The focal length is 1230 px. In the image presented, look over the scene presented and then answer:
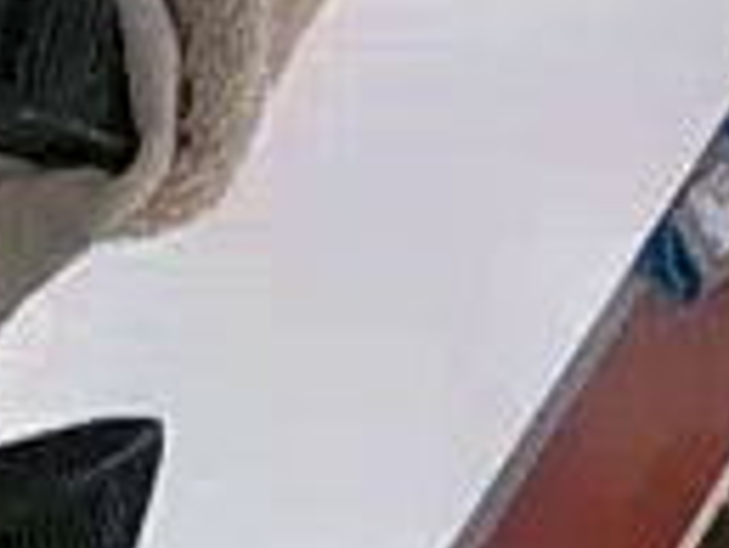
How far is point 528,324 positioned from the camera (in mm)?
515

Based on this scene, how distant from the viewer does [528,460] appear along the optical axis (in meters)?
2.21

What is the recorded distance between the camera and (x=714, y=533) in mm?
3047

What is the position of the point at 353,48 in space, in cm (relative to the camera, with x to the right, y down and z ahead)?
(-0.2, -7.2, 39.7)

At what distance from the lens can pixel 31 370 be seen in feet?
1.18

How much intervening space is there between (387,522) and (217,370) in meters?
0.13

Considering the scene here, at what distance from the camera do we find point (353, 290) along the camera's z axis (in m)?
0.44

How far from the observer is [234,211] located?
1.276ft

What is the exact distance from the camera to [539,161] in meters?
0.48

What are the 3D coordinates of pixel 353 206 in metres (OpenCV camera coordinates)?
(-0.002, -0.023, 0.422)

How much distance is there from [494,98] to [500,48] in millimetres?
19

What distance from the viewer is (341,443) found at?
1.508 feet

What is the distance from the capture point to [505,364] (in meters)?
0.51

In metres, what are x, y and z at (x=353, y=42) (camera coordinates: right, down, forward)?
(-0.002, -0.073, 0.396)

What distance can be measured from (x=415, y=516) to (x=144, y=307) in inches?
7.01
